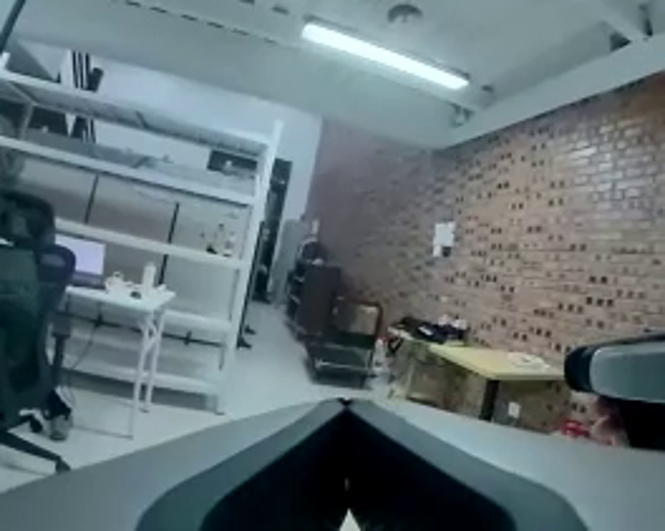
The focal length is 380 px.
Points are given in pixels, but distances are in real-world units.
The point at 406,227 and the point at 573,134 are two hundred twenty-one centimetres apart.
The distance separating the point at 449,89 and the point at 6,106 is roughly three hundred ninety-one centimetres.
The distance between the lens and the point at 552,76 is two hundred forty centimetres.
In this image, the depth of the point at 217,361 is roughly three hundred twenty-seven centimetres.
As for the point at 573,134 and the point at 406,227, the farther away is the point at 406,227.
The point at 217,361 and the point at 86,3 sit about three hundred thirty-three centimetres from each other.
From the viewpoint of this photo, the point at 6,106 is two hundred forty-two centimetres away.
